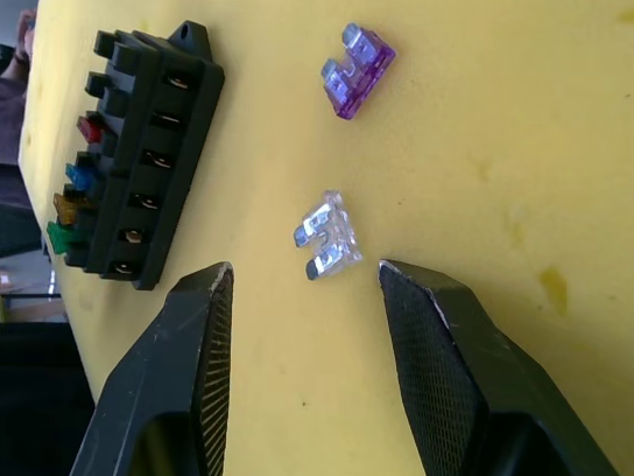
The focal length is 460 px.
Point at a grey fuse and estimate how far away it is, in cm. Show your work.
Location: (326, 236)
Edge pixels: (315, 210), (337, 271)
Apparent size = √((337 - 315)² + (271 - 210)²) = 65 px
Real size ≈ 1.6 cm
Depth = focal length · real size / apparent size = 460 · 1.6 / 65 = 11.3 cm
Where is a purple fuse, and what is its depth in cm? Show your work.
Location: (358, 70)
Edge pixels: (331, 101), (375, 34)
Apparent size = √((375 - 331)² + (101 - 34)²) = 80 px
Real size ≈ 1.8 cm
Depth = focal length · real size / apparent size = 460 · 1.8 / 80 = 10.3 cm
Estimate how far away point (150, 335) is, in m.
0.069
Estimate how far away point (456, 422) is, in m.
0.065
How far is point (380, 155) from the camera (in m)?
0.105
